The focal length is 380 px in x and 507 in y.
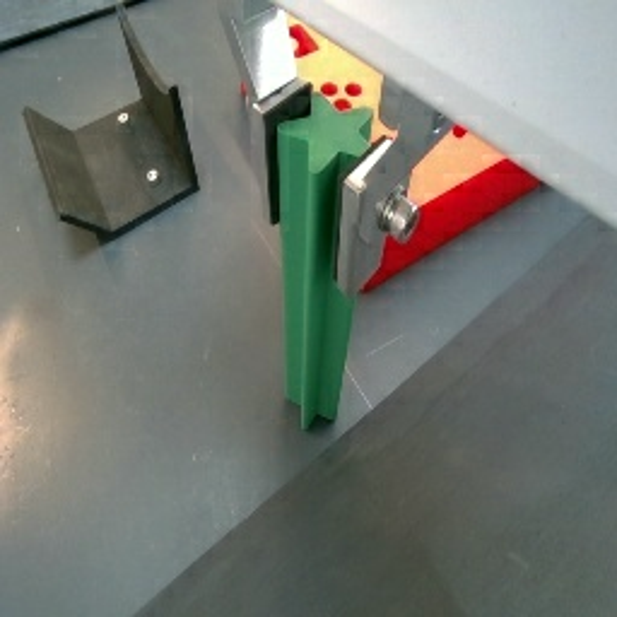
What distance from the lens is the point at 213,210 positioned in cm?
32.0

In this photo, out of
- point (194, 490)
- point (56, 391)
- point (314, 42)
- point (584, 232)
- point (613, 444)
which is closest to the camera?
point (613, 444)

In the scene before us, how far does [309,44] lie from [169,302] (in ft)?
0.721

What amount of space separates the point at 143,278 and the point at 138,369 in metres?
0.060

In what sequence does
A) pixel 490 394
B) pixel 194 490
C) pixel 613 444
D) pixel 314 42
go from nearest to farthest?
pixel 613 444, pixel 490 394, pixel 194 490, pixel 314 42

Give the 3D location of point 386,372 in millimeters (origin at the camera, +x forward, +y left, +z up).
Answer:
(254, -58, -32)

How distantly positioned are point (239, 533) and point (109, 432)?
0.101 m

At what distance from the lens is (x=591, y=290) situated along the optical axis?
0.716ft

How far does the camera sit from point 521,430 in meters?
0.159

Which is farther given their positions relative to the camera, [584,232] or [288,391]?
[584,232]

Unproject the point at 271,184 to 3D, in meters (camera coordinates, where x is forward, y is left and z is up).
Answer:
(0.137, 0.011, 0.034)

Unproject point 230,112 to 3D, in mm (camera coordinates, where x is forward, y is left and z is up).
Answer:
(379, 72, 149)

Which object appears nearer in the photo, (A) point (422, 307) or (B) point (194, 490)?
(B) point (194, 490)

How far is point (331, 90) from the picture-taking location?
316 mm

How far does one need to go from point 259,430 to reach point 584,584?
170 mm

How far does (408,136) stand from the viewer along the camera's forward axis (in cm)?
10.2

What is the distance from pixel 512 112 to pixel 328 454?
0.179 m

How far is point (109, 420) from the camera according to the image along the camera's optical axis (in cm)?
24.1

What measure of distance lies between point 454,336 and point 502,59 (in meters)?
0.222

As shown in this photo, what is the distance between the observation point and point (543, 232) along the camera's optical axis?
307 mm

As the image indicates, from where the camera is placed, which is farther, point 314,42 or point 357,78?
point 314,42

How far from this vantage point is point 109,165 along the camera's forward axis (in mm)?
336

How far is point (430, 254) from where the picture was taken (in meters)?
0.298
